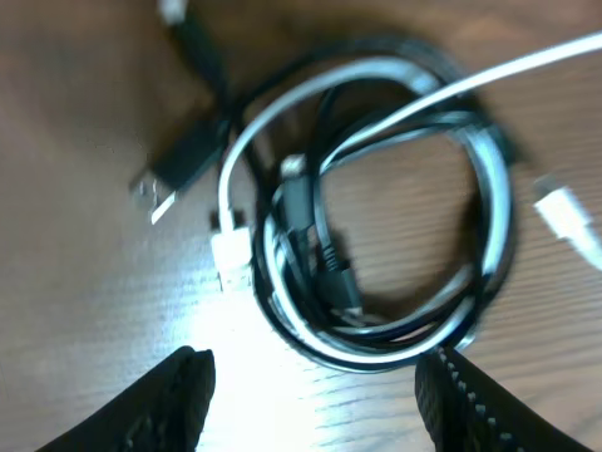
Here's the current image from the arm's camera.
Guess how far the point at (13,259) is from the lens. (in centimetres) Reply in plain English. The point at (13,259) has a depth from the camera of 14.7 cm.
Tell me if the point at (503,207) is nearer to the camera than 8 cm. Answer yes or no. No
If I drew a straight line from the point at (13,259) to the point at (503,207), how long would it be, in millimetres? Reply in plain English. The vector from the point at (13,259) to the point at (503,207) has a length of 191 mm.
